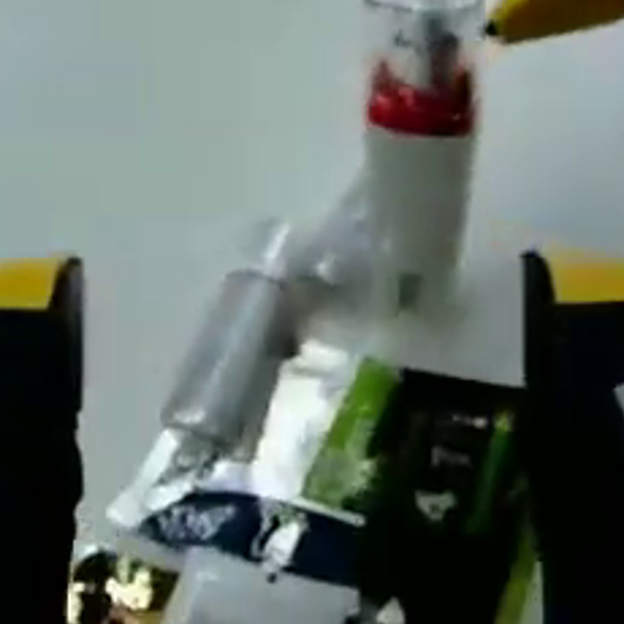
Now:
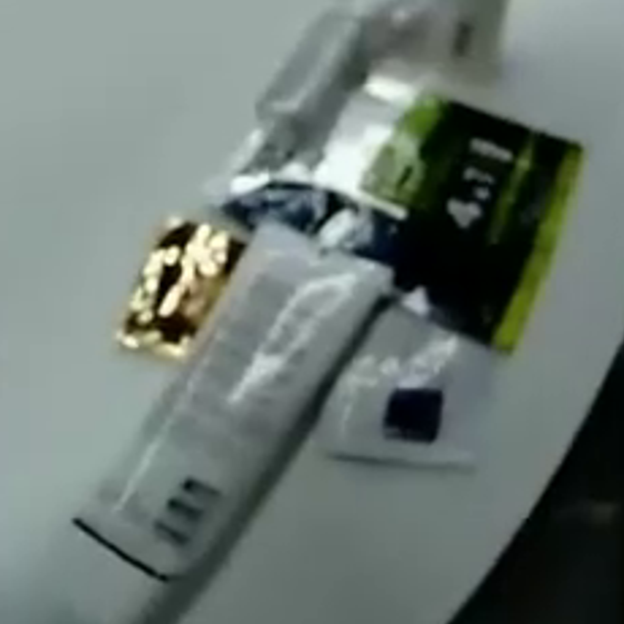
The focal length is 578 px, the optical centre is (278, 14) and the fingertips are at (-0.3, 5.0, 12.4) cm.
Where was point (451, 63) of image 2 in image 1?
[398, 319]
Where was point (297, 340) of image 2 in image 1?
out of view
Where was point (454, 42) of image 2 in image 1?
[399, 294]
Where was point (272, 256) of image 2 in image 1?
[209, 586]
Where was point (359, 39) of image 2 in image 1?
[280, 303]
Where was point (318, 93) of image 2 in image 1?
[237, 383]
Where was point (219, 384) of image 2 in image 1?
out of view
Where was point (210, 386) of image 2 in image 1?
out of view
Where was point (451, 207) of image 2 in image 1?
[419, 501]
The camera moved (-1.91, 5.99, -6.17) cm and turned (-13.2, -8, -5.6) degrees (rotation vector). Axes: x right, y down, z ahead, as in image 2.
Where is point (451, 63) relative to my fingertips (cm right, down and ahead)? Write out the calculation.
Same point in image 1: (398, 319)
Lens distortion: too large to triangulate
Estimated depth ~ 31.0 cm
Right of the camera ~ 9.6 cm
Down from the camera ~ 2.7 cm
Offset = (right, down, depth) - fingertips = (9.6, 2.7, 31.0) - (-0.3, 5.0, 12.4) = (9.9, -2.3, 18.6) cm
Between the fingers? no
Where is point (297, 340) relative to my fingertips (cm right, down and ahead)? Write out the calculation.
Same point in image 1: out of view, so can't triangulate
Estimated depth ~ 19.1 cm
Right of the camera ~ 0.7 cm
Down from the camera ~ 12.2 cm
Offset = (right, down, depth) - fingertips = (0.7, 12.2, 19.1) - (-0.3, 5.0, 12.4) = (1.0, 7.2, 6.7) cm
Between the fingers? no
